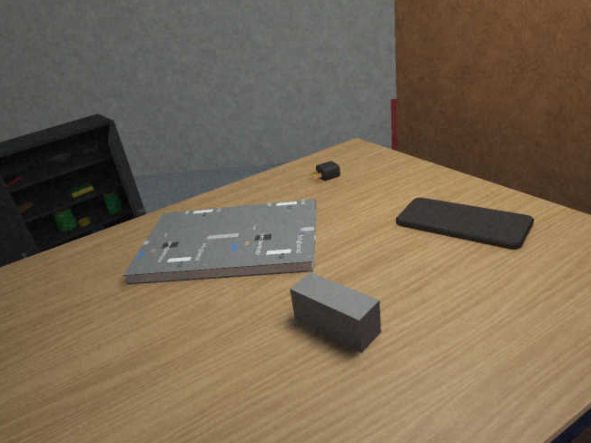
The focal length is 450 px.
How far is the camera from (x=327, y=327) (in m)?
0.409

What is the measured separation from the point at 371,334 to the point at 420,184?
1.065 feet

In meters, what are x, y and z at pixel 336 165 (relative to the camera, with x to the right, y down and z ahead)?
(0.064, -0.088, 0.710)

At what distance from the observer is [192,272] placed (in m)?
0.519

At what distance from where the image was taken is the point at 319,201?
0.657 meters

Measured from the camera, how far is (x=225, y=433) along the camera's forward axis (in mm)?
337

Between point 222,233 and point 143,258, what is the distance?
0.340 feet

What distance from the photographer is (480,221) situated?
537 millimetres

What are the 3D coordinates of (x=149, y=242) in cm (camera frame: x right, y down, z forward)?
(-19.4, 2.8, 58.6)

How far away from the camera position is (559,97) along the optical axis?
629mm

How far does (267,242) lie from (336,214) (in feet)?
0.389

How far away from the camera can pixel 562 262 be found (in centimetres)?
46.3

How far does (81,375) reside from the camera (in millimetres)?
410

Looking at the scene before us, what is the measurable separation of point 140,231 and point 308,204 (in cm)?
25.1

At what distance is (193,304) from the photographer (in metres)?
0.482

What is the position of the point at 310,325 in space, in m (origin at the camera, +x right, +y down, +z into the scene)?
(0.015, 0.100, 0.426)
